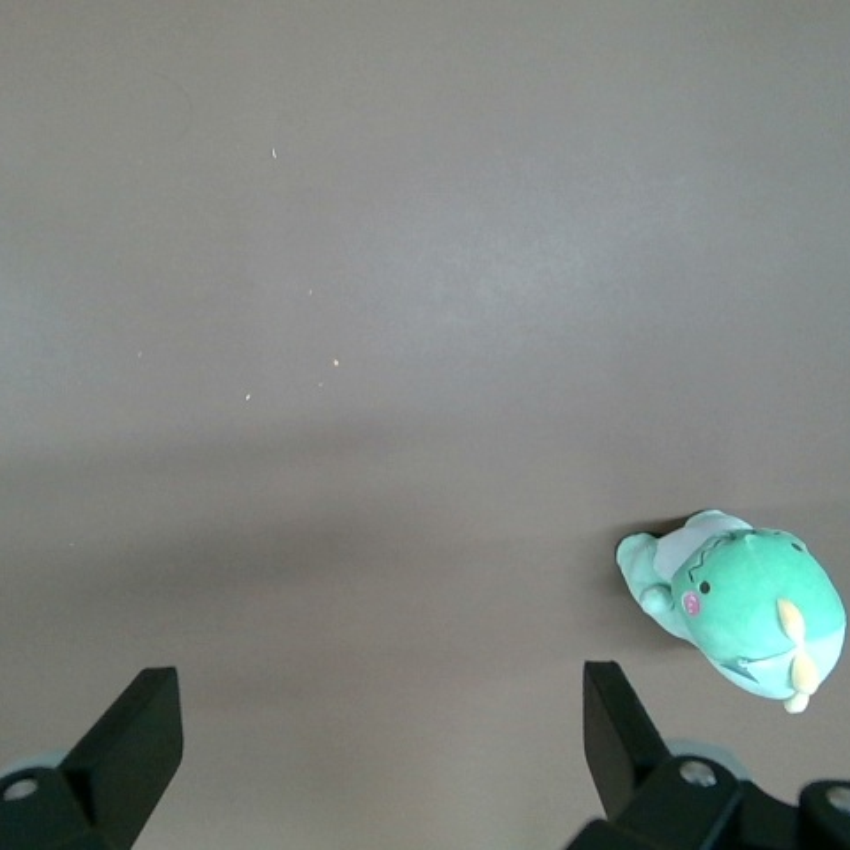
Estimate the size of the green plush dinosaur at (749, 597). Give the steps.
True span ≈ 14.9 cm
Edges: (670, 534), (833, 665)
Apparent span = √((833 − 670)² + (665 − 534)²) = 209 px
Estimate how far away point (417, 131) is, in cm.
55.7
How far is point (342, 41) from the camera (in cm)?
54.6
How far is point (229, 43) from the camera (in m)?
0.545
